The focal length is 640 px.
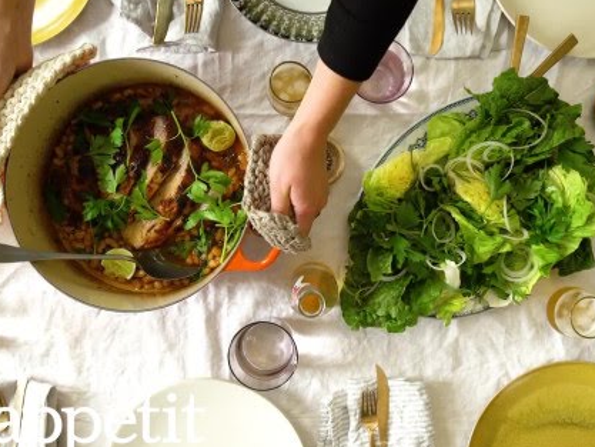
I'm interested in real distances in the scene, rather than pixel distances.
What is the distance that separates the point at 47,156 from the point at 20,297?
0.26m

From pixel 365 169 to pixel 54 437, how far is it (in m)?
0.66

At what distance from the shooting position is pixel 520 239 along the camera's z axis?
0.93m

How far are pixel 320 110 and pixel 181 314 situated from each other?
464 mm

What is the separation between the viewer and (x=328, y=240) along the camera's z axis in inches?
41.2

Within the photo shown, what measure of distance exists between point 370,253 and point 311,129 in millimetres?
270

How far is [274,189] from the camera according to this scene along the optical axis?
0.81 metres

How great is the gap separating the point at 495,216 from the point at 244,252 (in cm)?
39

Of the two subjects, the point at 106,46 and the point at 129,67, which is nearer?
the point at 129,67

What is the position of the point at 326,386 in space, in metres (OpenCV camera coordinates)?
(0.05, 0.27, 1.04)

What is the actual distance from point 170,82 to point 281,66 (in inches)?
7.6

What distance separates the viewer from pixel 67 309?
1.06 metres

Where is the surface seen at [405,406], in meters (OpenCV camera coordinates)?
(0.17, 0.29, 1.01)

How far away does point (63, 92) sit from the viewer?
911 millimetres

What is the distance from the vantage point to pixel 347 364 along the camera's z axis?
3.44ft

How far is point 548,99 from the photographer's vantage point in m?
0.94

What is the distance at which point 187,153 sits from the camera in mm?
952

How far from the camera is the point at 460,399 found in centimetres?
105

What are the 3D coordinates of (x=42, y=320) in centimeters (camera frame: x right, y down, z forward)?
(-42, 16, 106)
